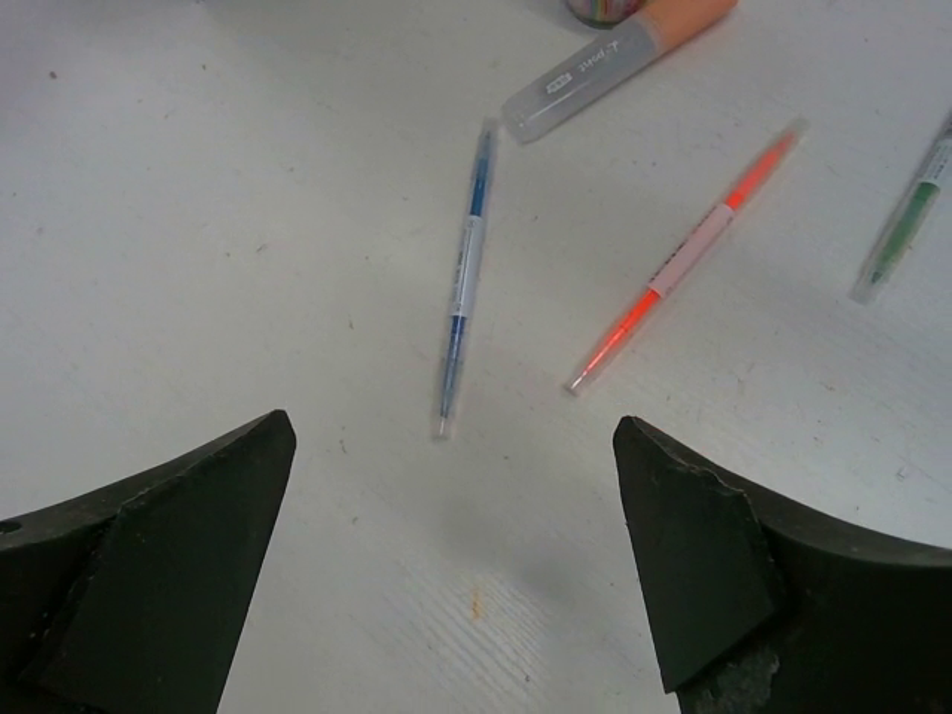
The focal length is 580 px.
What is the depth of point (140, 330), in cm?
29.9
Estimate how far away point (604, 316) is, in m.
0.253
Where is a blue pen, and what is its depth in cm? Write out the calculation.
Location: (473, 229)
Opposite edges: (441, 437), (491, 119)
Apparent size = sqrt((491 - 441)^2 + (437 - 119)^2) = 322 px
Physical size: about 15.7 cm
Distance = focal length * physical size / apparent size = 580 * 15.7 / 322 = 28.3 cm
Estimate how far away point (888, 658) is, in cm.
5.7
